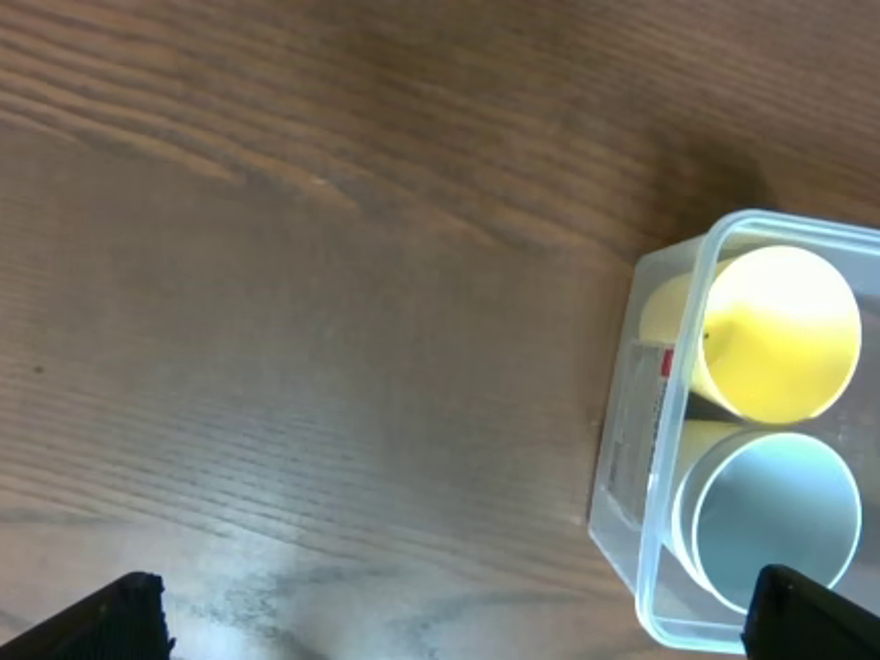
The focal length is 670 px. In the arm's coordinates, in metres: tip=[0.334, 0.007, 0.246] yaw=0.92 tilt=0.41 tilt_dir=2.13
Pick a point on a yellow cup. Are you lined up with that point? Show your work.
Yellow cup: pixel (780, 325)
Where the gripper would land: (365, 395)
Error right in the image ≈ 0.197 m
Error up in the image ≈ 0.040 m
Image right, in the arm's axes = (cos(yaw), sin(yaw)) = (cos(0.92), sin(0.92)) = (0.606, 0.796)
Image up, in the arm's axes = (-sin(yaw), cos(yaw)) = (-0.796, 0.606)
Move = error right * image right + error up * image up = 0.197 * (0.606, 0.796) + 0.040 * (-0.796, 0.606) = (0.088, 0.181) m
Target = tip + move = (0.334, 0.007) + (0.088, 0.181) = (0.422, 0.188) m
Length of the move = sqrt(0.088^2 + 0.181^2) = 0.201 m
Lined up (within 0.02 m)? 0.201 >= 0.02, so no
